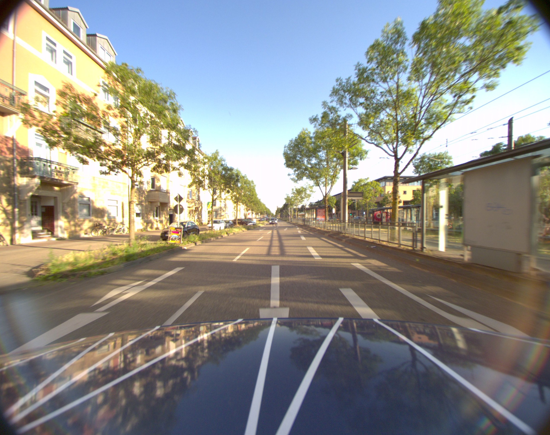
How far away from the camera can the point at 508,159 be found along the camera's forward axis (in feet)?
13.2

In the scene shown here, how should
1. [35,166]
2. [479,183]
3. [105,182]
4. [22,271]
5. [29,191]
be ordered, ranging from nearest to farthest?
[479,183]
[22,271]
[29,191]
[35,166]
[105,182]

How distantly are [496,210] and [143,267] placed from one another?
1012 centimetres

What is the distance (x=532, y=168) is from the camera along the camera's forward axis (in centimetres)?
359

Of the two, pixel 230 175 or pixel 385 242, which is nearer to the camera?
pixel 385 242

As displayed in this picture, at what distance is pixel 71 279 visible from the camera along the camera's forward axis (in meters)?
5.29

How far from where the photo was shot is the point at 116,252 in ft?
28.4

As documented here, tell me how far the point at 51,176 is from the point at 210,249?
13020 millimetres

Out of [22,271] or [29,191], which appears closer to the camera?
[22,271]

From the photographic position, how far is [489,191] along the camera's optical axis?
430cm

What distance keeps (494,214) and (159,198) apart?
28.5 metres

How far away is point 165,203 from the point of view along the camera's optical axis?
2623 cm

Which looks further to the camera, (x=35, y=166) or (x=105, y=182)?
(x=105, y=182)

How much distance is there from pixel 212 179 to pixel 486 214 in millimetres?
19514

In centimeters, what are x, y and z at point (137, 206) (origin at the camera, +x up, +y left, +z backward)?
(127, 1548, -2202)

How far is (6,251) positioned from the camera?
9.95m

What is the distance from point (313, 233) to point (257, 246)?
8.54 meters

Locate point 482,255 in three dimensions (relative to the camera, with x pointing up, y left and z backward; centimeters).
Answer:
(-86, -472, -442)

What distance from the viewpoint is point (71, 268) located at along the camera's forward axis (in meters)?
5.67

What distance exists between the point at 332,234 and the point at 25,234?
65.5 feet

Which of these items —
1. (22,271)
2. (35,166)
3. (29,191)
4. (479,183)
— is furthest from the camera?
(35,166)

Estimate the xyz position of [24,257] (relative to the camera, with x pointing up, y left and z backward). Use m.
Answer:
(-1.77, 11.04, -8.60)

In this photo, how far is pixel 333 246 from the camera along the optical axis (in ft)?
34.9
